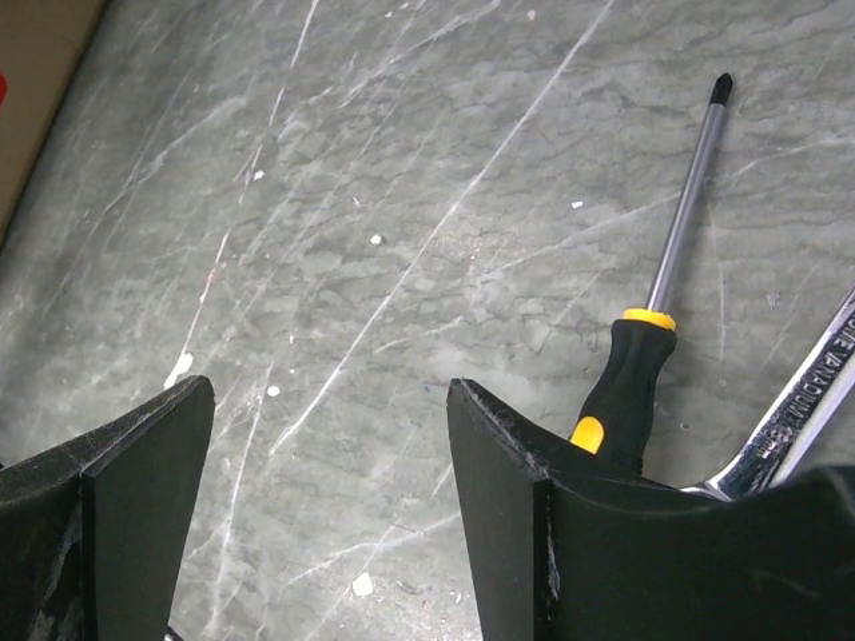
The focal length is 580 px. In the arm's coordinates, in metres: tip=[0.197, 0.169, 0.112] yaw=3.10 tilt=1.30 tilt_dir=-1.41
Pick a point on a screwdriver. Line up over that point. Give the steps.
Screwdriver: at (615, 419)
Where the gripper would land: (495, 443)
Gap right in the picture ~ 0.050 m
Gap up in the picture ~ 0.000 m
Picture right, in the arm's axes = (cos(yaw), sin(yaw)) = (cos(3.10), sin(3.10)) = (-0.999, 0.042)
Picture up, in the arm's axes = (-sin(yaw), cos(yaw)) = (-0.042, -0.999)
Move = gap right * picture right + gap up * picture up = 0.050 * (-0.999, 0.042) + 0.000 * (-0.042, -0.999) = (-0.050, 0.002) m
Target = tip + move = (0.197, 0.169) + (-0.050, 0.002) = (0.147, 0.171) m
Length of the move = sqrt((-0.050)**2 + 0.002**2) = 0.050 m
Lined up before the move (within 0.02 m)? 0.050 >= 0.02, so no
